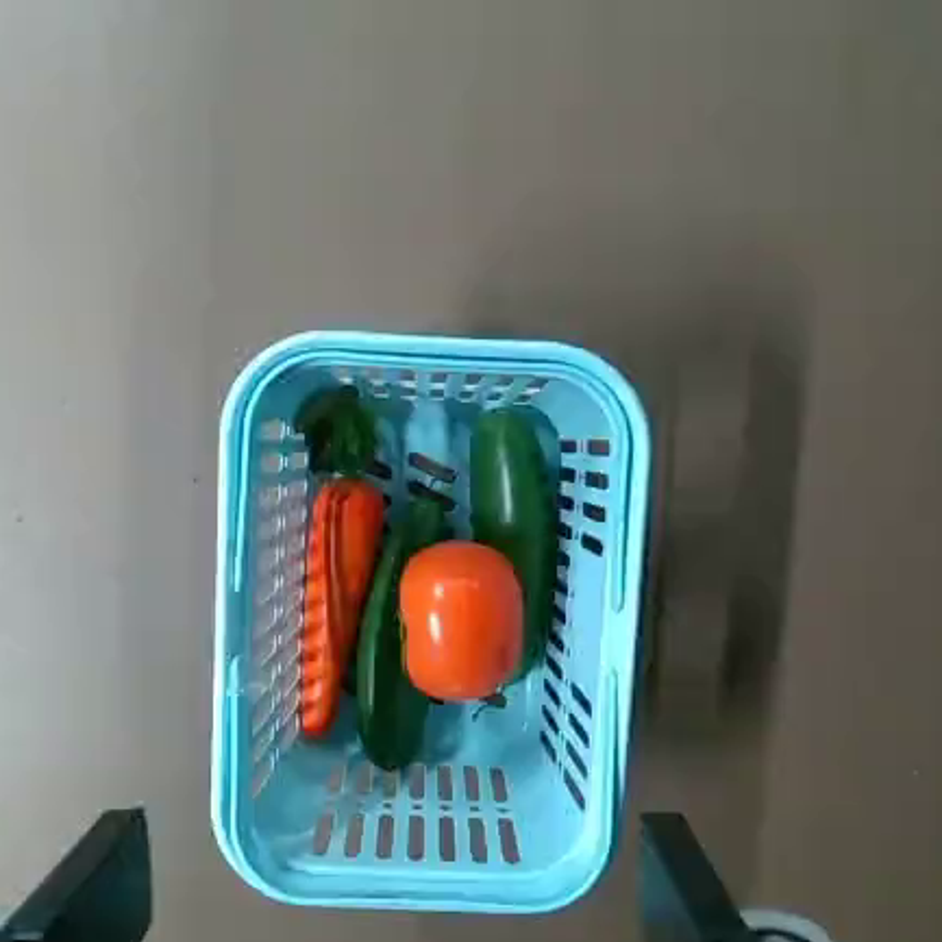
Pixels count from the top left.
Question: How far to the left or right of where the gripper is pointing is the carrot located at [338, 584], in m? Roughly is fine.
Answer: The horizontal offset in the image from the tool tip to the carrot located at [338, 584] is 0.06 metres to the left.

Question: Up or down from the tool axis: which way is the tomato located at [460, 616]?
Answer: In the gripper's own frame, the vertical direction toward the tomato located at [460, 616] is down.

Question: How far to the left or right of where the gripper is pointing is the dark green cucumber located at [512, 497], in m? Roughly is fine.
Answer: The horizontal offset in the image from the tool tip to the dark green cucumber located at [512, 497] is 0.05 metres to the right.

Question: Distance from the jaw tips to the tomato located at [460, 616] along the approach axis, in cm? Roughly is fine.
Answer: Along where the gripper points, the separation between its tips and the tomato located at [460, 616] is 29 centimetres.

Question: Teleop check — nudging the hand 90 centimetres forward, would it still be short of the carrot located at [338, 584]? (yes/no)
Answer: No.

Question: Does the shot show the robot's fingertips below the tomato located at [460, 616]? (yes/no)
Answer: Yes.

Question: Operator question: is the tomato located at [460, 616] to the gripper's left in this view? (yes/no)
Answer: No.

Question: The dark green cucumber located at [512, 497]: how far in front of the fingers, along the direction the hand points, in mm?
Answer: The dark green cucumber located at [512, 497] lies ahead of the gripper tips, along the gripper axis, by 354 millimetres.

